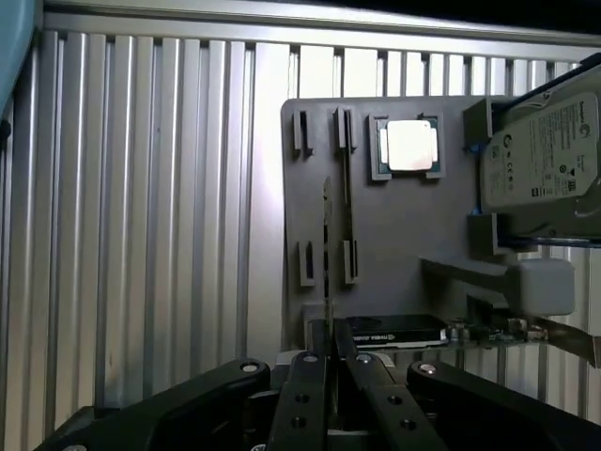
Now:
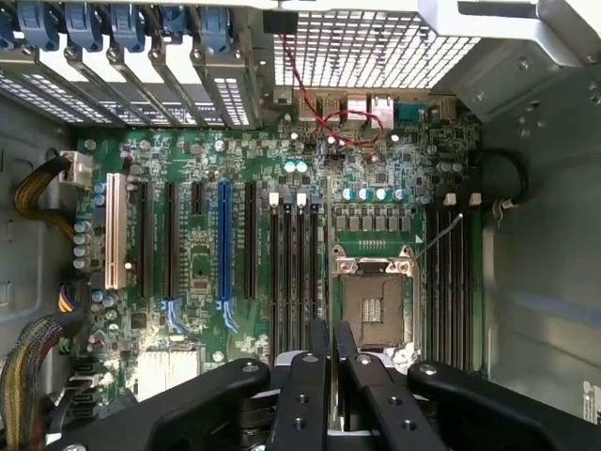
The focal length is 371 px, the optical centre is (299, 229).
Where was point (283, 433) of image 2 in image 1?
on the gripper
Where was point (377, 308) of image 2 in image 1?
out of view
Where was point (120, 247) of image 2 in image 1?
out of view
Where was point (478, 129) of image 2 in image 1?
out of view
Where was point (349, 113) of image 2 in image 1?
out of view
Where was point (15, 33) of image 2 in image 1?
out of view
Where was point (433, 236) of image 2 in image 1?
out of view
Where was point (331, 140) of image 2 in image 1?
out of view
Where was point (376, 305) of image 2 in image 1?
out of view
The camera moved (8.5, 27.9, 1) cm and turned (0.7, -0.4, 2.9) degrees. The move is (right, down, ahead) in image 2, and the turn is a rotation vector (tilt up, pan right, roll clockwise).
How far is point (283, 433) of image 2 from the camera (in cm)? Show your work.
Match in image 1: it moves with the camera, so can't triangulate
Depth by eye ~ 7.2 cm
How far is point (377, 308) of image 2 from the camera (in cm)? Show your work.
Match in image 1: out of view, so can't triangulate
Depth by eye ~ 29.4 cm
